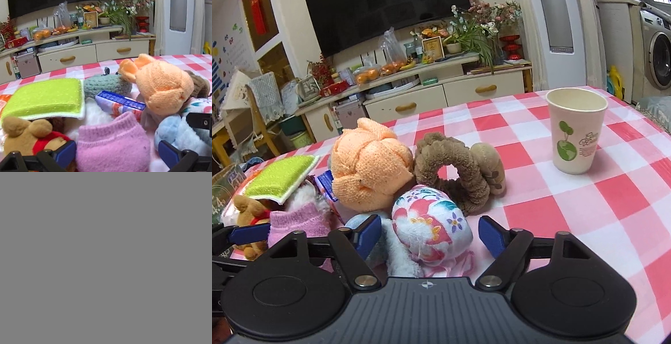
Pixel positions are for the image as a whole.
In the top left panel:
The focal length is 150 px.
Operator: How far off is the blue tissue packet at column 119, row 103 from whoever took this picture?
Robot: It's roughly 19.3 cm from the lens.
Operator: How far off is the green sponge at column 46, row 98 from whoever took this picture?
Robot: It's roughly 17.0 cm from the lens.
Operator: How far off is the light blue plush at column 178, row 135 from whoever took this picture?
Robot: It's roughly 14.6 cm from the lens.
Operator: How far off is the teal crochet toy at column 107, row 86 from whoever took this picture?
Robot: It's roughly 23.6 cm from the lens.
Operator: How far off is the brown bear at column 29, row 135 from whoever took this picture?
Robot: It's roughly 13.3 cm from the lens.
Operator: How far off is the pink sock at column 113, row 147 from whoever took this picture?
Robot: It's roughly 13.1 cm from the lens.
